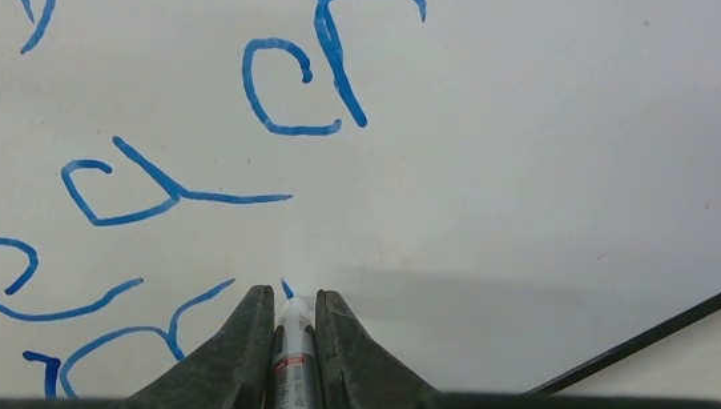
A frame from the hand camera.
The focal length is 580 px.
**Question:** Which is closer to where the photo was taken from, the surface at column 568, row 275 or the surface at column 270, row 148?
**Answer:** The surface at column 270, row 148

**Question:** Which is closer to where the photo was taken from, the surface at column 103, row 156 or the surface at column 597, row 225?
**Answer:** The surface at column 103, row 156

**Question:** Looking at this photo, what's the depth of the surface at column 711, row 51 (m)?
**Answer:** 0.168 m

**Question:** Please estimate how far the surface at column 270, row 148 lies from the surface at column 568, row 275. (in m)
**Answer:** 0.104 m

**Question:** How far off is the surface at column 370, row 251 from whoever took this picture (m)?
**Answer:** 0.179 m

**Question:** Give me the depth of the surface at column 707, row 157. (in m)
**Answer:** 0.181 m

